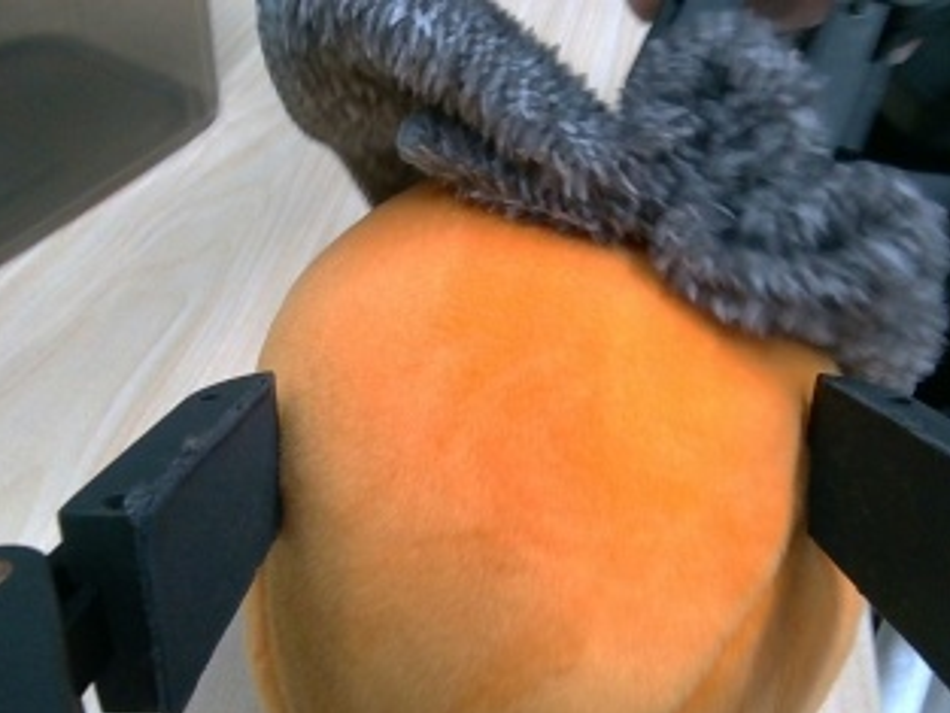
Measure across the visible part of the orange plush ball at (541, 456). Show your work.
Real size ≈ 7.3 cm
Opposite edges: (283, 456), (805, 456)
Apparent size = 805 − 283 = 522 px
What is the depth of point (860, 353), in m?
0.09
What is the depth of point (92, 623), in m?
0.06
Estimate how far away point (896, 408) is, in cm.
8.3
